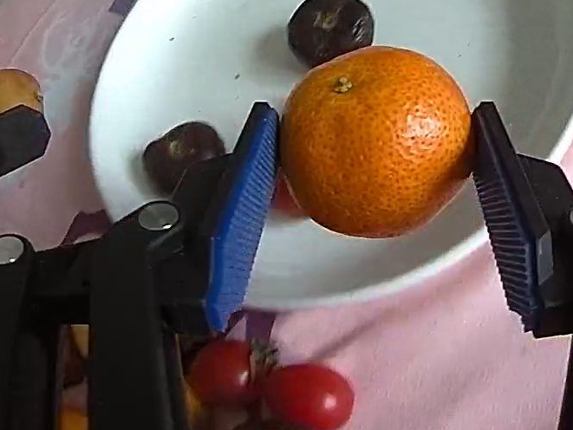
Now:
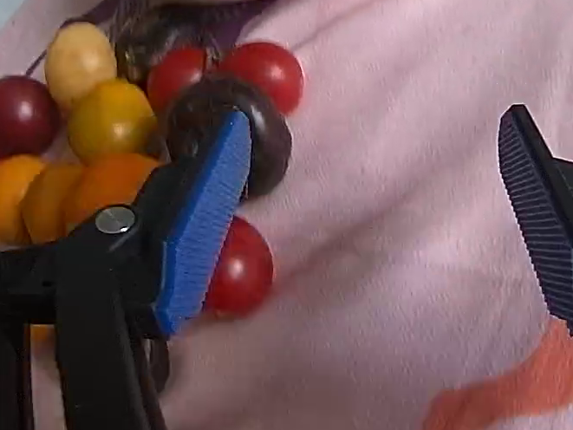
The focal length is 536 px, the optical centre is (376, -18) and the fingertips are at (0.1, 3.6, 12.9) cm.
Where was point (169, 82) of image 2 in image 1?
[215, 381]
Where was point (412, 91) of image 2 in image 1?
[464, 415]
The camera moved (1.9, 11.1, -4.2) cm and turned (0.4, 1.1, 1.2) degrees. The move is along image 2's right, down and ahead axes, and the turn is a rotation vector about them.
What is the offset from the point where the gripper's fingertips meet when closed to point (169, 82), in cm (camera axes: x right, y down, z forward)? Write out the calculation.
Match in image 1: (215, 381)
Lens distortion: too large to triangulate
Depth by eye ≈ 18.9 cm
Right of the camera ≈ -7.8 cm
Down from the camera ≈ 3.8 cm
From the fingertips = (right, down, depth) - fingertips = (-7.8, 3.8, 18.9) - (0.1, 3.6, 12.9) = (-7.9, 0.2, 6.0) cm
Between the fingers? no
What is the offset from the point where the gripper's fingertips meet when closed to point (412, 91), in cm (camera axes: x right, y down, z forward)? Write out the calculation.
Match in image 1: (464, 415)
Lens distortion: too large to triangulate
Depth by eye ≈ 17.9 cm
Right of the camera = (x - centre x) × depth / focal length = (412 - 376) × 17.9 / 536 = 1.2 cm
Down from the camera = (y - centre y) × depth / focal length = (91 - (-18)) × 17.9 / 536 = 3.6 cm
From the fingertips = (right, down, depth) - fingertips = (1.2, 3.6, 17.9) - (0.1, 3.6, 12.9) = (1.1, 0.0, 5.0) cm
Between the fingers? no
